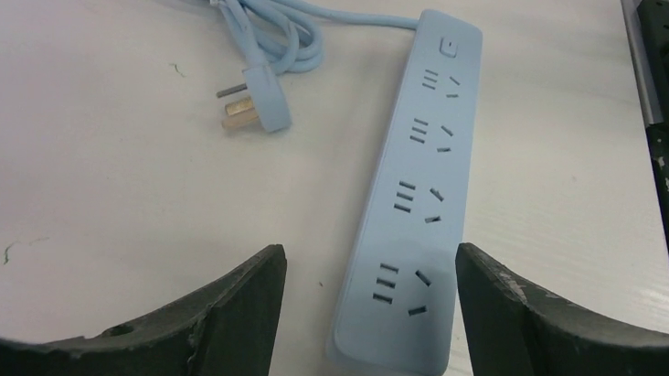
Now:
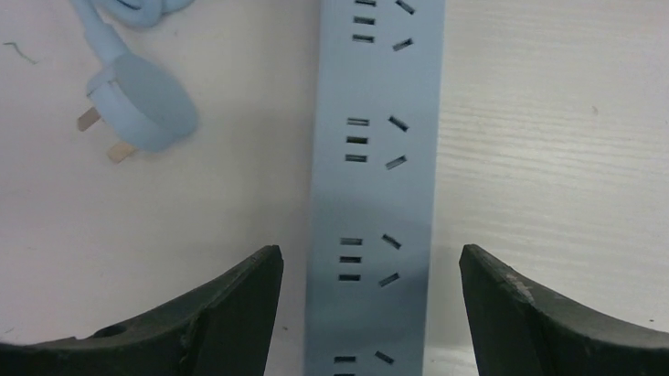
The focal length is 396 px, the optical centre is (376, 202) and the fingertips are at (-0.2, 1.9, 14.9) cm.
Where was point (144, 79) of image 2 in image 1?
[276, 82]
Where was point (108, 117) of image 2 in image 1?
[251, 88]
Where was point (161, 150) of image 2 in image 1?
[265, 134]
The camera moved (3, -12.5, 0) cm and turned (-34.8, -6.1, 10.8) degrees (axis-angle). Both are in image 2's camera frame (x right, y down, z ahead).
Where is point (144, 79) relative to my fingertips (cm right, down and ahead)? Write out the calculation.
Match in image 1: (276, 82)
Lens distortion: small
Without the rotation = (276, 82) rotated by (34.8, 6.1, -10.8) degrees = (223, -250)
Shift in y = -250 − 79 = -329 px
Pixels from centre = -250 − 202 = -452 px
Depth = (focal length × move down − pixels from centre × move ahead) ÷ shift = (396 × (-12.5) − (-452) × 0) ÷ (-329) = (-4950 − 0) ÷ (-329) = -4950 ÷ (-329) = 15.0 cm
Right of the camera = (x − centre x) × depth ÷ focal length = (144 − 376) × 15.0 ÷ 396 = -8.8 cm
Down from the camera = (y − centre y) × depth ÷ focal length = (79 − 202) × 15.0 ÷ 396 = -4.7 cm
Offset = (right, down, depth) − fingertips = (-8.8, -4.7, 15.0) − (-0.2, 1.9, 14.9) = (-8.6, -6.6, 0.1) cm
Would closing now pinch that exact spot? no
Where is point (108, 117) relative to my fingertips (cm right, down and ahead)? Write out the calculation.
Match in image 1: (251, 88)
Lens distortion: small
Without the rotation = (251, 88) rotated by (34.8, 6.1, -10.8) degrees = (194, -226)
Shift in y = -226 − 117 = -343 px
Pixels from centre = -226 − 202 = -428 px
Depth = (focal length × move down − pixels from centre × move ahead) ÷ shift = (396 × (-12.5) − (-428) × 0) ÷ (-343) = (-4950 − 0) ÷ (-343) = -4950 ÷ (-343) = 14.4 cm
Right of the camera ≈ -9.9 cm
Down from the camera ≈ -3.1 cm
Offset = (right, down, depth) − fingertips = (-9.9, -3.1, 14.4) − (-0.2, 1.9, 14.9) = (-9.7, -5.0, -0.5) cm
Would closing now pinch that exact spot? no
